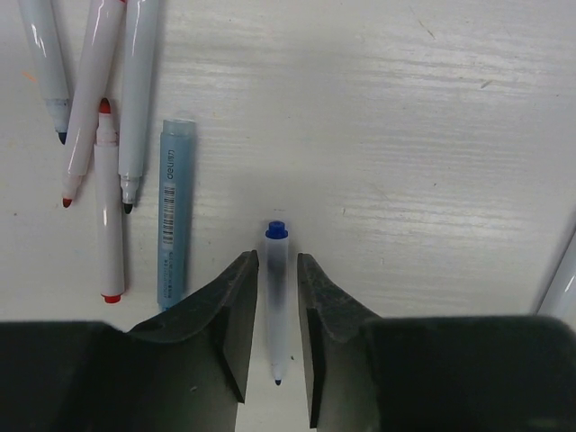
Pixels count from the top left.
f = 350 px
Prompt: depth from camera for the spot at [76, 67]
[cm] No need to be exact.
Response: 13 centimetres

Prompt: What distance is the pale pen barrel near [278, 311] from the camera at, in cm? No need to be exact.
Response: 17 centimetres

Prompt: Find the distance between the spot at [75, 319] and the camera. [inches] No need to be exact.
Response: 7 inches

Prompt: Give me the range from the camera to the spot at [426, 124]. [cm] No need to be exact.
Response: 14 centimetres

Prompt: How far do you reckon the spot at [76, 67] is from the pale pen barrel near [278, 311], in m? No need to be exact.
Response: 0.13 metres

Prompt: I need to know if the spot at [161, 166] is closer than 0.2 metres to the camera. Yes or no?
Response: yes

